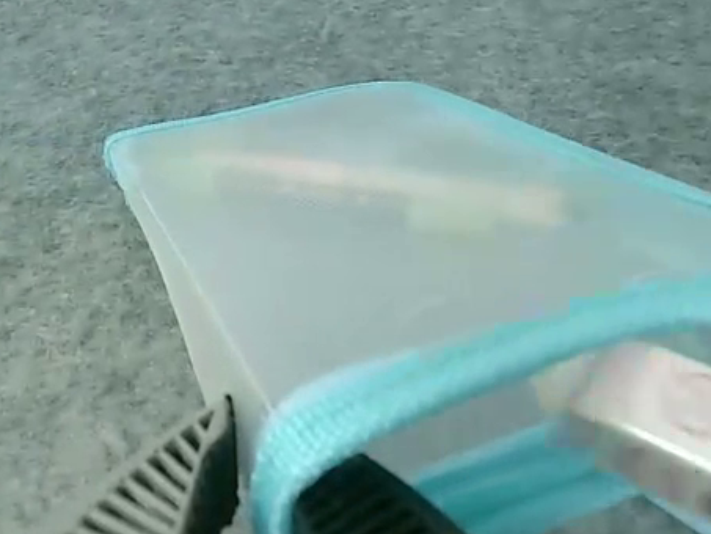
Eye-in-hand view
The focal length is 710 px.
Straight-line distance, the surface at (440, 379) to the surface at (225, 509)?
About 1.7 in.
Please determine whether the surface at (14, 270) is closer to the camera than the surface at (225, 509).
No.
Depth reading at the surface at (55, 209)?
About 11.4 in.
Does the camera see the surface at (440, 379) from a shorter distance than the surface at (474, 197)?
Yes.
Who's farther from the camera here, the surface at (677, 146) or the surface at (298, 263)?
The surface at (677, 146).
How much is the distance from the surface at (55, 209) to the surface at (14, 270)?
About 1.3 in.
